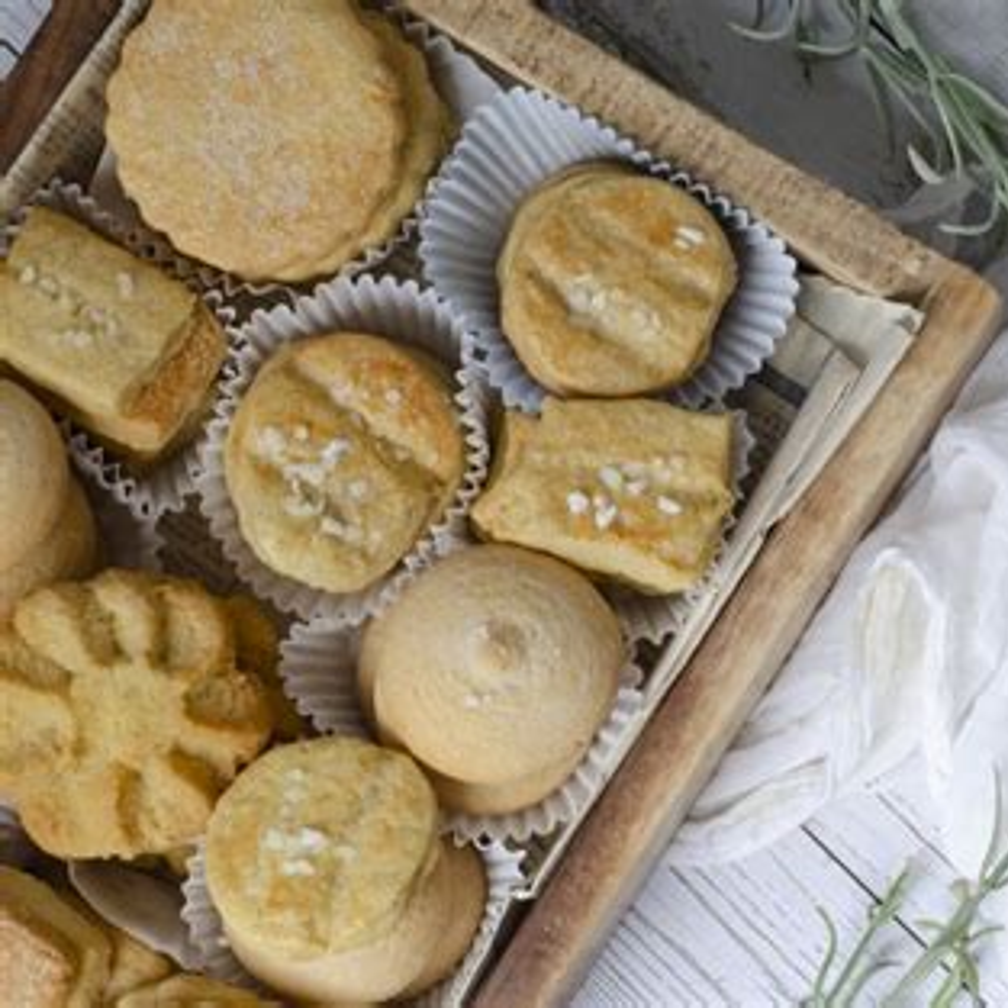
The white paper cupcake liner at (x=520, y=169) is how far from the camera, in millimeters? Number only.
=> 810
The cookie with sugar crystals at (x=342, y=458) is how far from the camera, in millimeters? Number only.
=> 787
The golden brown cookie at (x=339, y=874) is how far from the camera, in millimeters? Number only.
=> 773
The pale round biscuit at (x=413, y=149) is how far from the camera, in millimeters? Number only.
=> 805
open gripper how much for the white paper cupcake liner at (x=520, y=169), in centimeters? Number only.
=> 8.4
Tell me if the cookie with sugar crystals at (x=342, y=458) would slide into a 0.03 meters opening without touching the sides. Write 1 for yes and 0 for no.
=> 0
